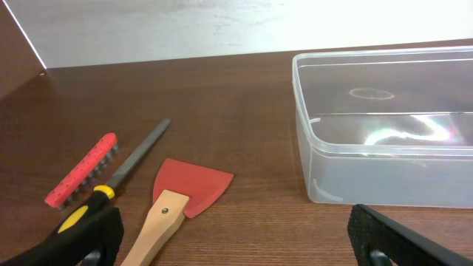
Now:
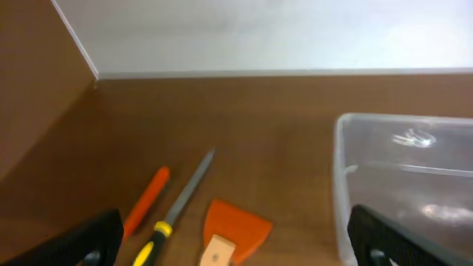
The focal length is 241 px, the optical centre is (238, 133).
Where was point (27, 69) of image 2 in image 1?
out of view
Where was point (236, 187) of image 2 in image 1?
[193, 147]
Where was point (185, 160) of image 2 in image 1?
[137, 129]
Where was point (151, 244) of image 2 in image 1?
[84, 208]
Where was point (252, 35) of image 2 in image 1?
[210, 16]
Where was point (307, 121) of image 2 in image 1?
[268, 89]
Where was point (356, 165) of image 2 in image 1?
[318, 118]
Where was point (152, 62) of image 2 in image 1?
[107, 50]
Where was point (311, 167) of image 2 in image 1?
[273, 123]
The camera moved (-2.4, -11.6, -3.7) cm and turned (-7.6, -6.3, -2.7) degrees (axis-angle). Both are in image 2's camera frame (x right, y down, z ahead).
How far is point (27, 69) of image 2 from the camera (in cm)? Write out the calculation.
Match in image 1: out of view, so can't triangulate
Estimated depth ≈ 50.3 cm
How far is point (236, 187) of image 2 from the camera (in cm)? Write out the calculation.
Match in image 1: (193, 147)
Lens distortion: small
Corrected for the turn = (193, 147) rotated by (7.6, 6.3, 2.7) degrees = (220, 114)
Disparity in y = 114 - 187 = -73 px
Pixels from centre = 114 - 133 = -19 px
Depth = (focal length * move down - pixels from centre * move ahead) / disparity = (241 * (-11.6) - (-19) * (-3.7)) / (-73) = (-2795.6 - 70.3) / (-73) = -2865.9 / (-73) = 39.3 cm
